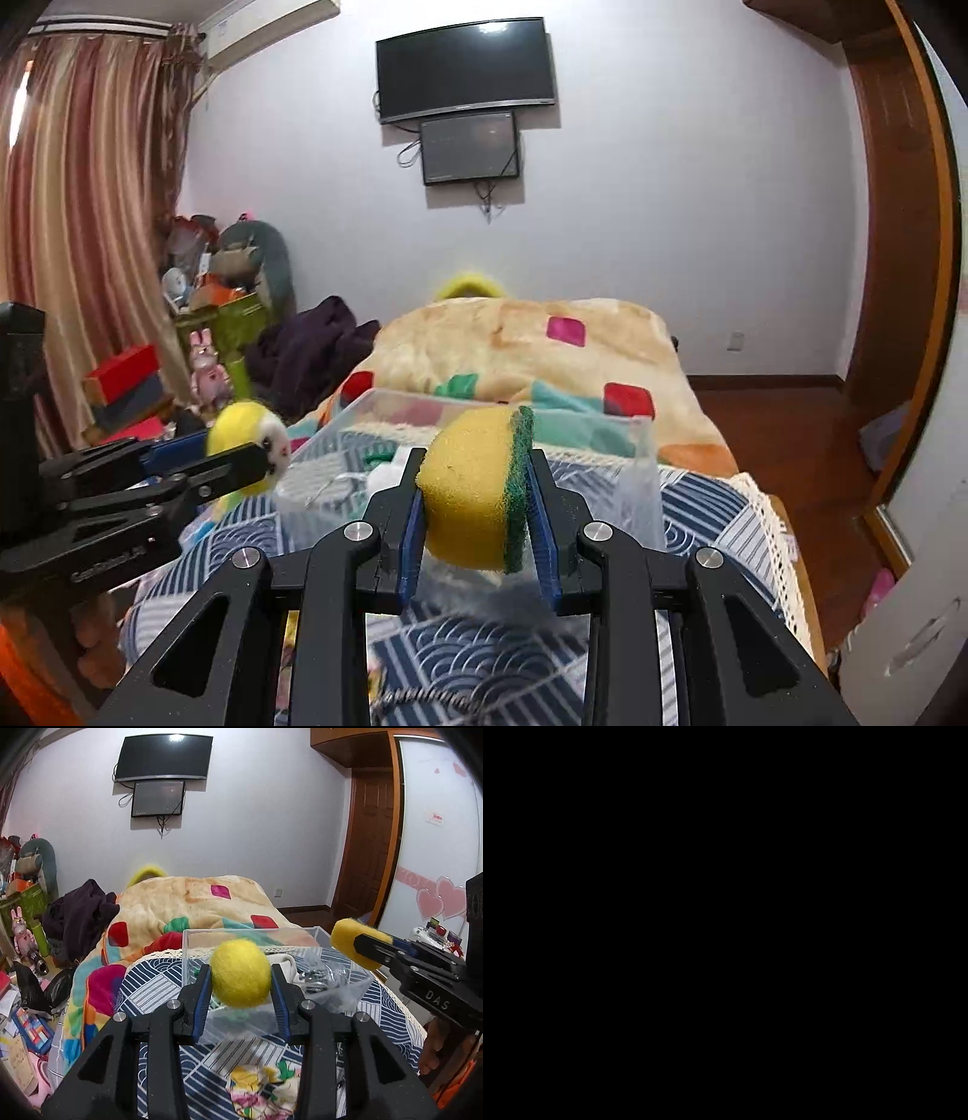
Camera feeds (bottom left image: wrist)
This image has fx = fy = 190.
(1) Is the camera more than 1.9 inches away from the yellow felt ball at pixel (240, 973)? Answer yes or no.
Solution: Yes
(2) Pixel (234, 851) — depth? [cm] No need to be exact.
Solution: 156 centimetres, roughly.
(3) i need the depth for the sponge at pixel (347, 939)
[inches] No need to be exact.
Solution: Roughly 6 inches from the viewpoint.
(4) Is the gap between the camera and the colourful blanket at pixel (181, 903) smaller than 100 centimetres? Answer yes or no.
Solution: Yes
